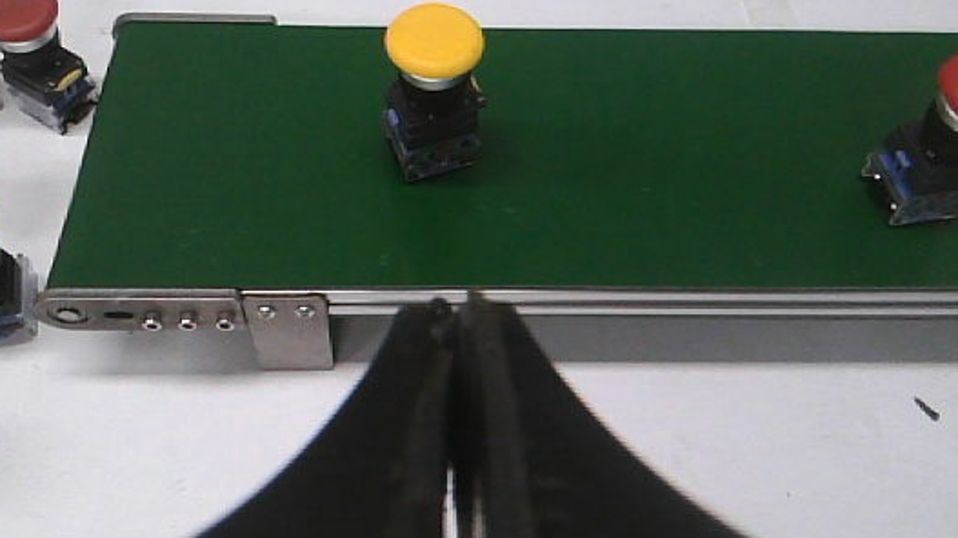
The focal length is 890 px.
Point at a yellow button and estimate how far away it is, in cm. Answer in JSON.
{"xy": [435, 42], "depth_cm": 33.5}
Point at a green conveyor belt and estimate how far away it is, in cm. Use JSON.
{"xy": [657, 160], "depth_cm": 40.3}
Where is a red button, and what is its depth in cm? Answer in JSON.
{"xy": [19, 11], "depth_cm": 42.9}
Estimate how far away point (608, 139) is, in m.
0.410
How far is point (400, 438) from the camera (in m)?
0.082
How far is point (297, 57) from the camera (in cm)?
43.0
